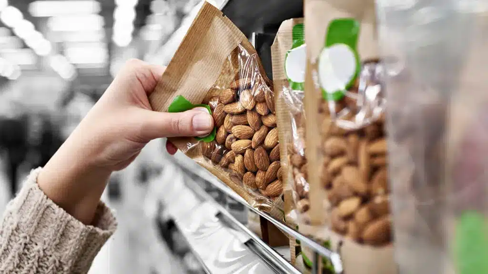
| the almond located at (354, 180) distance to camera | 30.5 cm |
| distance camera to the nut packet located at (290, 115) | 43.9 cm |
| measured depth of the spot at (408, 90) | 27.8 cm |
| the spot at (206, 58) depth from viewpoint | 54.9 cm |
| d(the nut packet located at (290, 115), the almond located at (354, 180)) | 14.3 cm |
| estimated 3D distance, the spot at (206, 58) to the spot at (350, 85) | 26.5 cm |
